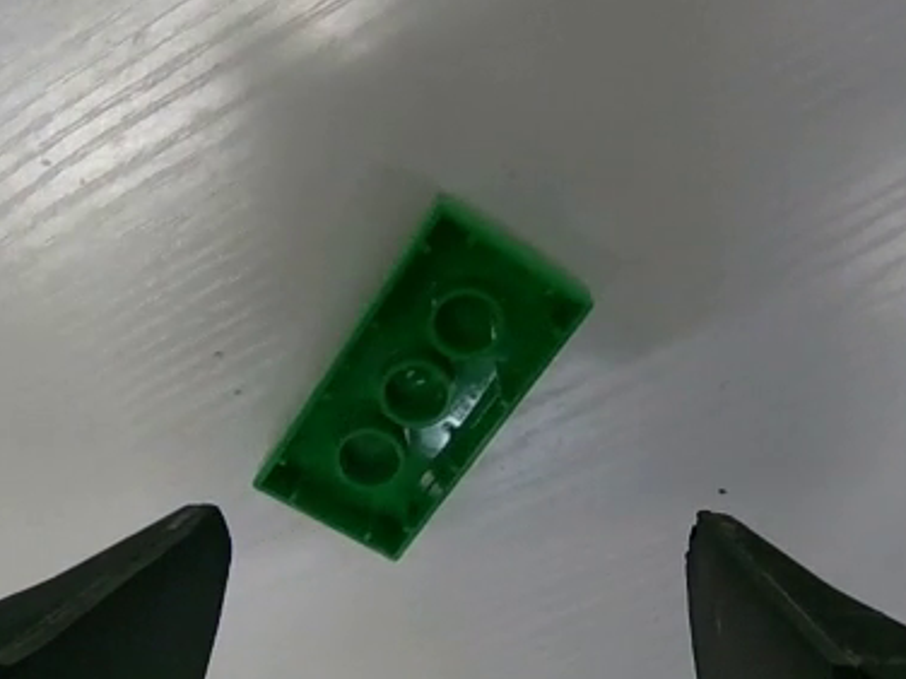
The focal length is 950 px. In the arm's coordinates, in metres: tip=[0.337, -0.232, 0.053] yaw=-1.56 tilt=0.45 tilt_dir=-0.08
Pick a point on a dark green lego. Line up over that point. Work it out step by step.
Dark green lego: pixel (471, 316)
Going straight down, the gripper lands at: (440, 453)
Offset right in the image ≈ 0.005 m
Offset up in the image ≈ 0.026 m
Image right, in the arm's axes = (cos(yaw), sin(yaw)) = (cos(-1.56), sin(-1.56)) = (0.011, -1.000)
Image up, in the arm's axes = (-sin(yaw), cos(yaw)) = (1.000, 0.011)
Move = offset right × image right + offset up × image up = 0.005 × (0.011, -1.000) + 0.026 × (1.000, 0.011) = (0.026, -0.005) m
New position = tip + move = (0.337, -0.232) + (0.026, -0.005) = (0.363, -0.237) m
Length of the move = √(0.026² + (-0.005)²) = 0.026 m
Lined up already (within 0.02 m)? 0.026 ≥ 0.02, so no
